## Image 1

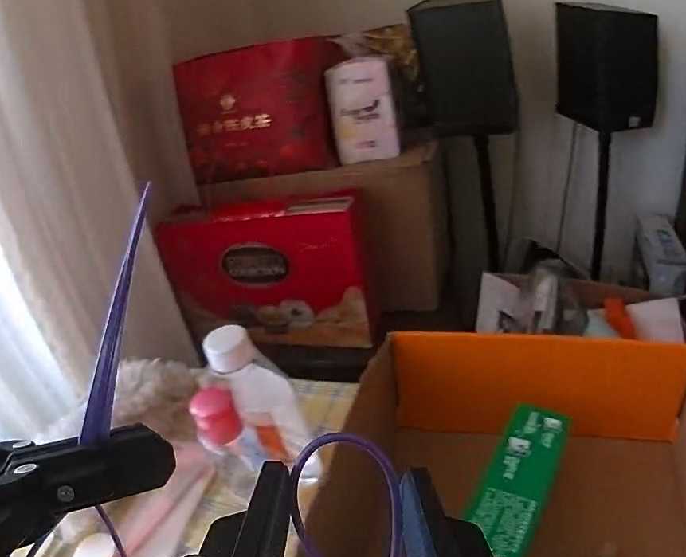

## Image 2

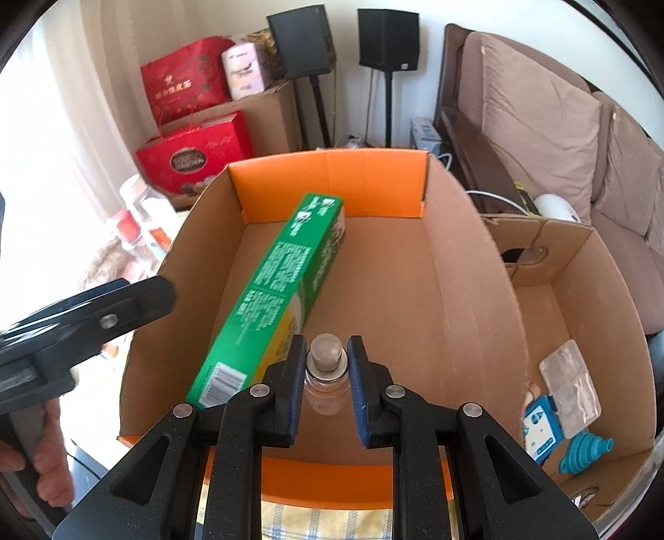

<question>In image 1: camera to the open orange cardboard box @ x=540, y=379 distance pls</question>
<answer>Depth: 33.4 cm.</answer>
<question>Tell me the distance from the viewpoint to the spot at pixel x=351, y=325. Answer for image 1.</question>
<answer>It's about 76.8 cm away.</answer>
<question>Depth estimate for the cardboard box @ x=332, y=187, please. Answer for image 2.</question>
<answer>The cardboard box @ x=332, y=187 sits about 28.8 cm away.</answer>
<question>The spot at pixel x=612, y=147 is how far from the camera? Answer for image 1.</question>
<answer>It's about 92.1 cm away.</answer>
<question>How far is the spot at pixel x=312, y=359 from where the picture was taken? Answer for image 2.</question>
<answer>Its depth is about 10.9 cm.</answer>
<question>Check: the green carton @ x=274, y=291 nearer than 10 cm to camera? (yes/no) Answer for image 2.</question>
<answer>No</answer>
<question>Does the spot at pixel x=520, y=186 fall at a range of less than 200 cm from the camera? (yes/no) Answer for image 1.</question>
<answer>Yes</answer>
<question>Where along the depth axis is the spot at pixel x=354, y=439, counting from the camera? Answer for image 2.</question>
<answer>That's 17.6 cm.</answer>
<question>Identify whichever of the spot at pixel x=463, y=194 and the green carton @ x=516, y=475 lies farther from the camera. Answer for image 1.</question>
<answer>the spot at pixel x=463, y=194</answer>
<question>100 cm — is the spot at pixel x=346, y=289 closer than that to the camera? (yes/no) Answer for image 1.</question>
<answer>Yes</answer>
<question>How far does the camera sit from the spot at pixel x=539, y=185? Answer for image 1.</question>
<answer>Looks like 98.7 cm.</answer>
